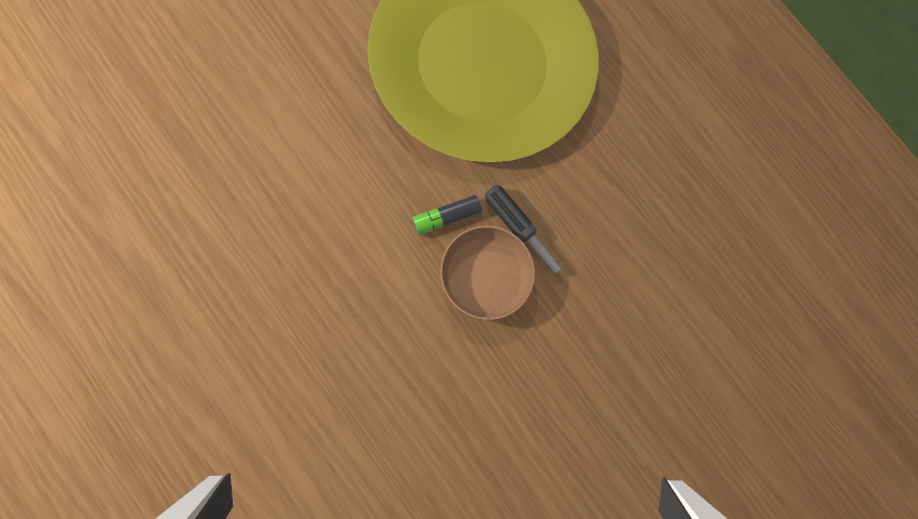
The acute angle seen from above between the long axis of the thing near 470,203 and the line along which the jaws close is 22°.
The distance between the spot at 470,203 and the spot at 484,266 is 6.1cm.
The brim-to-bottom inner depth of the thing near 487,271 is 2.2cm.
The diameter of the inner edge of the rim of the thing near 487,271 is 8.3cm.
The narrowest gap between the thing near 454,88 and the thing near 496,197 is 2.2cm.
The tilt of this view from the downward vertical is 11°.
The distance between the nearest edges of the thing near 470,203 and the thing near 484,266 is 1.6cm.
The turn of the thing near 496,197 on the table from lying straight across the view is 51°.
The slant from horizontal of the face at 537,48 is 0°.
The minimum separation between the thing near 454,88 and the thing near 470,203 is 3.2cm.
